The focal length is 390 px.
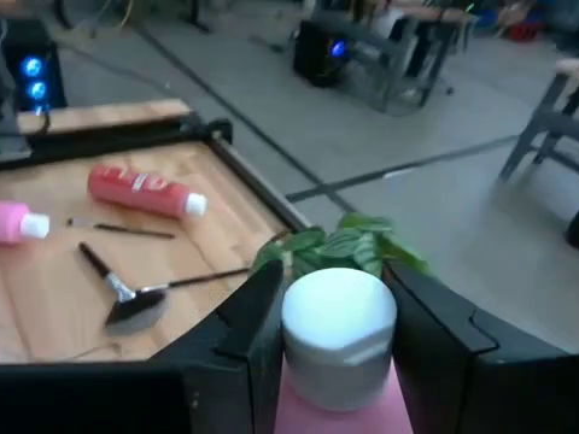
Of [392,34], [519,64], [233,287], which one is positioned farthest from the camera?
[519,64]

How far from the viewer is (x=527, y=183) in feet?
9.39

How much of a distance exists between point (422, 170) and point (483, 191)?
427mm

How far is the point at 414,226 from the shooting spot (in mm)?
2179

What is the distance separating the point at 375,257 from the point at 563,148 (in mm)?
3158

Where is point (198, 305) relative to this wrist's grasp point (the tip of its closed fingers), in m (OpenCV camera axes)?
(-0.121, 0.086, 0.357)

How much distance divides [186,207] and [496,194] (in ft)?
8.57

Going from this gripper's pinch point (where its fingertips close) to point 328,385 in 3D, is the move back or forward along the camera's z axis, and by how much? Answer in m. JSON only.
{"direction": "back", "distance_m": 0.022}

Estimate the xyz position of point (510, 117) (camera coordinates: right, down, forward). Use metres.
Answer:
(2.279, -1.024, 3.943)

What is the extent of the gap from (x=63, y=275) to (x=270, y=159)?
205.7cm

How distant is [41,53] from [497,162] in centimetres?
309.2

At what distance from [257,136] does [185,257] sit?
7.366 feet

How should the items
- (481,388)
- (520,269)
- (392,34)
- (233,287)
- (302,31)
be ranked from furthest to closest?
(302,31), (392,34), (520,269), (233,287), (481,388)

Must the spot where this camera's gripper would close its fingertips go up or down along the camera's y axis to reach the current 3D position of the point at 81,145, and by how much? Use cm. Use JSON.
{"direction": "up", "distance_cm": 13.7}

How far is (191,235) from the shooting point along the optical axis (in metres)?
0.56

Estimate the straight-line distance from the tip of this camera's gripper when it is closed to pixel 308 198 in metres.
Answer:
2.11

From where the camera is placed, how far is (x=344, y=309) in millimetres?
89

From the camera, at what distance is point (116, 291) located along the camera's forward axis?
17.82 inches

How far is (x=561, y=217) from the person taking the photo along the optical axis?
254.4 cm

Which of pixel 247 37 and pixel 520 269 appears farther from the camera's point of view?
pixel 247 37

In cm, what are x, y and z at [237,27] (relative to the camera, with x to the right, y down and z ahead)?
(-64.1, -233.0, 482.2)

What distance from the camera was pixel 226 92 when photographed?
125.53 inches

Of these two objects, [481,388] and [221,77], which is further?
[221,77]

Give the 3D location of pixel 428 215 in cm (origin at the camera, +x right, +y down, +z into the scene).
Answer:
(82.3, -1.1, 229.5)

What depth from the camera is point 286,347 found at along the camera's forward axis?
0.298ft

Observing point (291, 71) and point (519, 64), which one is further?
point (519, 64)

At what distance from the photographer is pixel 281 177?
2.33 metres
